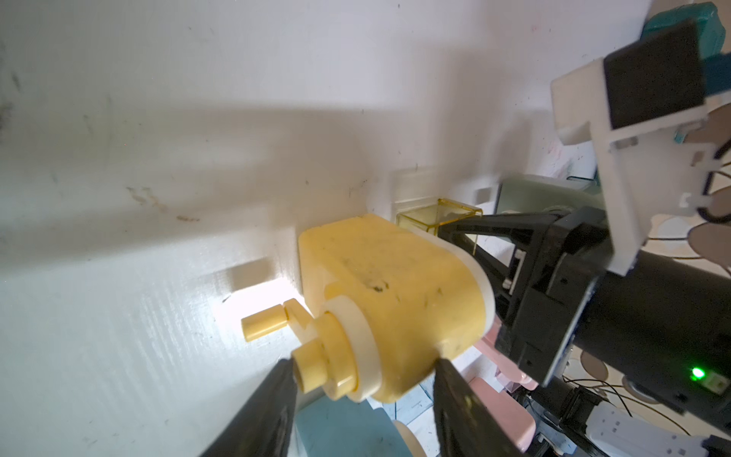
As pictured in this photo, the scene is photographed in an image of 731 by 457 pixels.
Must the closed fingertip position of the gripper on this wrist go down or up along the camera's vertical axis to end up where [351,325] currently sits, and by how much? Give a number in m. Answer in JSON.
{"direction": "up", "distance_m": 0.020}

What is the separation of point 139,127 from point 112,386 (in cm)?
10.5

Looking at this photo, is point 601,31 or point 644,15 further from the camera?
point 644,15

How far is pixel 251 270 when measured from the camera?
13.1 centimetres

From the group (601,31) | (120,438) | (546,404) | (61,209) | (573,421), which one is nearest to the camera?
(61,209)

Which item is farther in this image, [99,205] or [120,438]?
[120,438]

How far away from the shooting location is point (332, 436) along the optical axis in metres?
0.163

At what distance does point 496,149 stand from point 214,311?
0.236 meters

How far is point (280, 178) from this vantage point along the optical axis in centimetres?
12.4

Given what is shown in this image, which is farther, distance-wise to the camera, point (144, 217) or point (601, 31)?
point (601, 31)

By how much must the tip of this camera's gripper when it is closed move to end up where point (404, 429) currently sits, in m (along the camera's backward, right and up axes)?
(-0.077, 0.027, -0.077)

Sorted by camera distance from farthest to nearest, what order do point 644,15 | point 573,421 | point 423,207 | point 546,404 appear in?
1. point 546,404
2. point 573,421
3. point 644,15
4. point 423,207

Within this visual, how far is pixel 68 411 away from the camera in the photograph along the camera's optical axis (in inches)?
4.13

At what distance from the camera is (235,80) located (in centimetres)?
10.1

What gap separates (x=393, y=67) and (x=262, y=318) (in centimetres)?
13.8

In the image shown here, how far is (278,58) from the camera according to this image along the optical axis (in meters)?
0.107

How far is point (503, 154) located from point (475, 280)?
0.170 m

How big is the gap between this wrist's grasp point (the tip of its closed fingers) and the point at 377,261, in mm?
40

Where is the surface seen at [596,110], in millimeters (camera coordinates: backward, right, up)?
(-128, 117, 55)

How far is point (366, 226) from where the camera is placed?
139 millimetres

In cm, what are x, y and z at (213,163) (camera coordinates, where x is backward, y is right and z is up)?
(-10.6, -6.3, 2.5)

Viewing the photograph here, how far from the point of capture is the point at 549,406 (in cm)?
48.2

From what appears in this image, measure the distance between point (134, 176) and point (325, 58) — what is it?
0.090 meters

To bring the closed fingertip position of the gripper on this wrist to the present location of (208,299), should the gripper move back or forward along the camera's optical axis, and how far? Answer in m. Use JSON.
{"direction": "forward", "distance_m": 0.028}

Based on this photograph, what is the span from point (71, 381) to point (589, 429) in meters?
0.587

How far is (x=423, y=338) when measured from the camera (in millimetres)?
89

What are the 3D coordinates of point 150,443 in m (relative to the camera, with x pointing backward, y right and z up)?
(-0.129, -0.108, -0.102)
